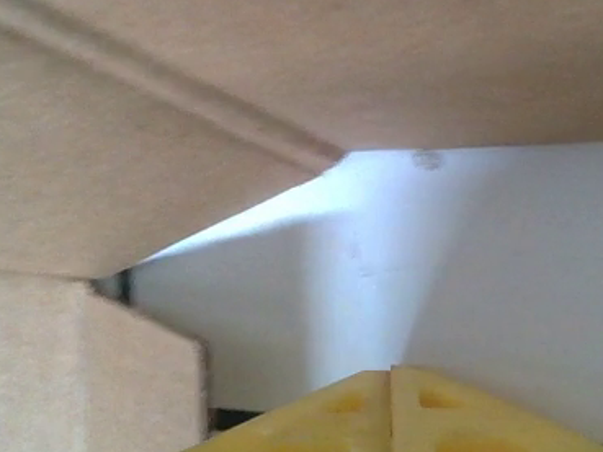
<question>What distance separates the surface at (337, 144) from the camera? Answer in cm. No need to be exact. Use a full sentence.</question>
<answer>The surface at (337, 144) sits 9 cm from the camera.</answer>
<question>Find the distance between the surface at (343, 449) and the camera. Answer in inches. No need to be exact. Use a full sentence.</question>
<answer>The distance between the lens and the surface at (343, 449) is 3 in.</answer>
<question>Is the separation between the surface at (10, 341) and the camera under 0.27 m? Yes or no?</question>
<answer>yes</answer>
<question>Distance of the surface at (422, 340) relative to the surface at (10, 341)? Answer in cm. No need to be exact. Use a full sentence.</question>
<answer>The 3D distance between the surface at (10, 341) and the surface at (422, 340) comes to 9 cm.</answer>
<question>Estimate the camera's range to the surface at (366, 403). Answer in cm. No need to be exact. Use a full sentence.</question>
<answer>Measured from the camera, the surface at (366, 403) is 8 cm away.</answer>
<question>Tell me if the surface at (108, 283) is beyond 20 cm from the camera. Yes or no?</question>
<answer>no</answer>
